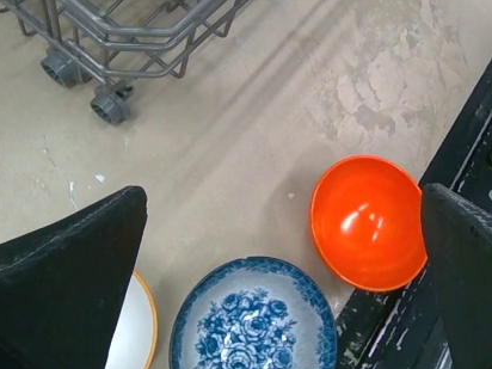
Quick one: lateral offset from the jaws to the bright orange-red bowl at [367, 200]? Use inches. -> Right by 2.5 in
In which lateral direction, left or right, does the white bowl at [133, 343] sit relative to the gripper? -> Left
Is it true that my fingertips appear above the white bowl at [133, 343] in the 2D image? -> Yes
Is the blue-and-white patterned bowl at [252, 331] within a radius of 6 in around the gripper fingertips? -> No
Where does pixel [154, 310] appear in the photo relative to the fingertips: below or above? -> Below
